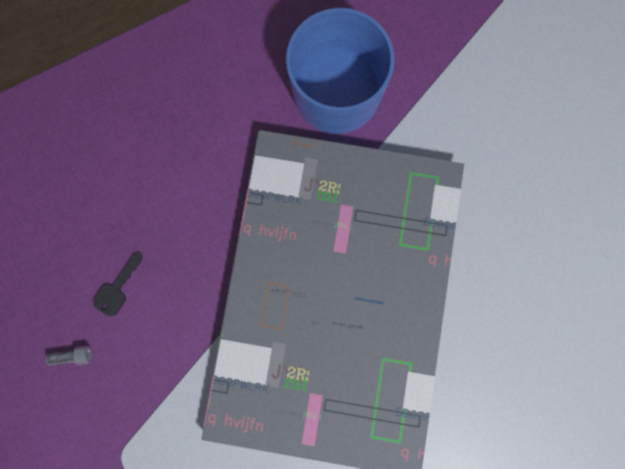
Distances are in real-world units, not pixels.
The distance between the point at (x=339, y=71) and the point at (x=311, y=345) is 196 millimeters.
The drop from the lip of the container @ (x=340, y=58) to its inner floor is 50 millimeters.
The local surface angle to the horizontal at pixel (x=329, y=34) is 87 degrees.
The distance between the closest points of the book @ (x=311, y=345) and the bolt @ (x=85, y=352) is 87 millimeters.
